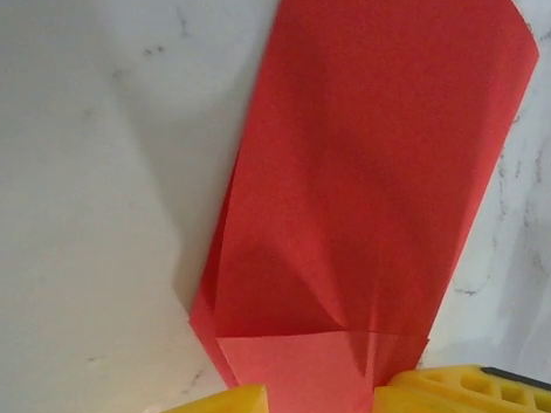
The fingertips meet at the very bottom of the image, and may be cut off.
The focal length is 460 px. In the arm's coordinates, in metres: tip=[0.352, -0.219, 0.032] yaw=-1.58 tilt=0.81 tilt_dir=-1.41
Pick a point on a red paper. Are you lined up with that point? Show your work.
Red paper: at (390, 90)
Going straight down, the gripper lands at: (261, 370)
Gap right in the picture ≈ 0.043 m
Gap up in the picture ≈ 0.061 m
Picture right, in the arm's axes = (cos(yaw), sin(yaw)) = (cos(-1.58), sin(-1.58)) = (-0.009, -1.000)
Picture up, in the arm's axes = (-sin(yaw), cos(yaw)) = (1.000, -0.009)
Move = gap right * picture right + gap up * picture up = 0.043 * (-0.009, -1.000) + 0.061 * (1.000, -0.009) = (0.061, -0.044) m
Target = tip + move = (0.352, -0.219) + (0.061, -0.044) = (0.413, -0.263) m
Length of the move = sqrt(0.061^2 + (-0.044)^2) = 0.075 m
Lined up (within 0.02 m)? 0.075 >= 0.02, so no
